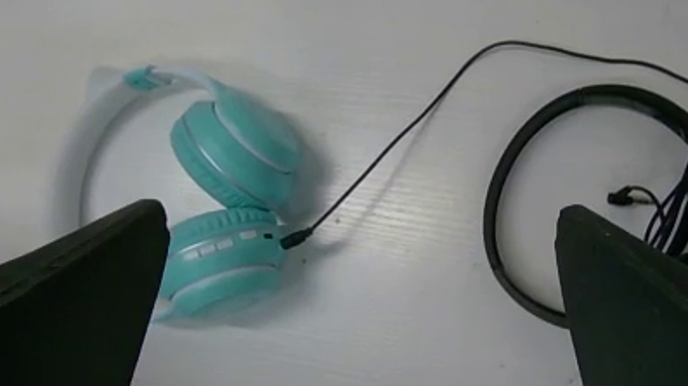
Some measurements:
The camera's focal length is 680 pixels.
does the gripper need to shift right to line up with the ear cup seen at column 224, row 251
no
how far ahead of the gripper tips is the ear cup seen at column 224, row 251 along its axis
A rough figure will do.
0.12 m or so.
